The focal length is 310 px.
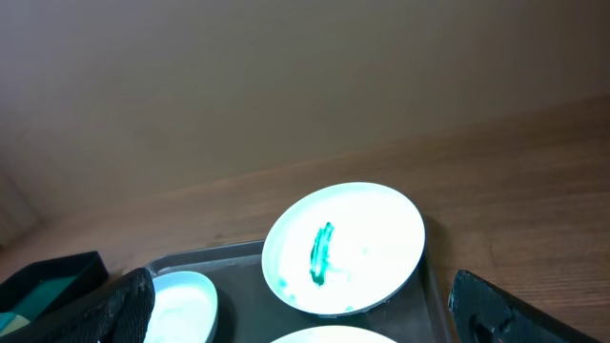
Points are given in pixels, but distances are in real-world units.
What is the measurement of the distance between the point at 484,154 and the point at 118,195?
0.828m

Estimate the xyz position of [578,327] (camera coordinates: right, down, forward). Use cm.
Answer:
(20.2, 11.5, 22.5)

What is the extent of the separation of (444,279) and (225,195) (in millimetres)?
451

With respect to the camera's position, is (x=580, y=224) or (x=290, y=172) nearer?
(x=580, y=224)

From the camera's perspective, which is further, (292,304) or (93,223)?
(93,223)

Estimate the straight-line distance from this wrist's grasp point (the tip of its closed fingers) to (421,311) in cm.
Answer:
22.5

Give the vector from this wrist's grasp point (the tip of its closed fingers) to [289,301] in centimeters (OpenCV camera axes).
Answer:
(-1.3, 9.8, 21.8)

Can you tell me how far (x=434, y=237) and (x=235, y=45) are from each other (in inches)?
18.04

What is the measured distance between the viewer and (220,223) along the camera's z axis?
538 mm

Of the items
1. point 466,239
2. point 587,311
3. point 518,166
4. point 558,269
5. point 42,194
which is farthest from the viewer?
point 42,194

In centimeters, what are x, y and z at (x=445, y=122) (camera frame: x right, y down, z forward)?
(26.4, -8.8, 56.6)

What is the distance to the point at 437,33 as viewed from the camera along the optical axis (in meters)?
0.498

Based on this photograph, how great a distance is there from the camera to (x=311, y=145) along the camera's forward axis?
0.635m

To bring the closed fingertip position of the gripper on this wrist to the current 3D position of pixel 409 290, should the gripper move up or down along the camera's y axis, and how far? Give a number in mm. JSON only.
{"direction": "down", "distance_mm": 80}

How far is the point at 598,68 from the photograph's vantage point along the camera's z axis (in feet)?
1.591

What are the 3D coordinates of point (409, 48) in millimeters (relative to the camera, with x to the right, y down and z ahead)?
(180, -205, 515)

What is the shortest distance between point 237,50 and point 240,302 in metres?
0.430

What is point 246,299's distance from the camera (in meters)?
0.354

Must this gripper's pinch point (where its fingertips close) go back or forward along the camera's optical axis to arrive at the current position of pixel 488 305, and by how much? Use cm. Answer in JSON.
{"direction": "back", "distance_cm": 1.8}

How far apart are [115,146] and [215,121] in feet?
0.891

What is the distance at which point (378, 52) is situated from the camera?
1.730 feet

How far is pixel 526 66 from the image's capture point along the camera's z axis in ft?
1.639

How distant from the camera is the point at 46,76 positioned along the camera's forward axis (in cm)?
65.9

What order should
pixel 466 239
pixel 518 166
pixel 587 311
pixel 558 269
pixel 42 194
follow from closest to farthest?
1. pixel 587 311
2. pixel 558 269
3. pixel 466 239
4. pixel 518 166
5. pixel 42 194

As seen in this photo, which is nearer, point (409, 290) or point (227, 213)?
point (409, 290)

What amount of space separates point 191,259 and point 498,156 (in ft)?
1.554

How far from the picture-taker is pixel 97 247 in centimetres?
61.0
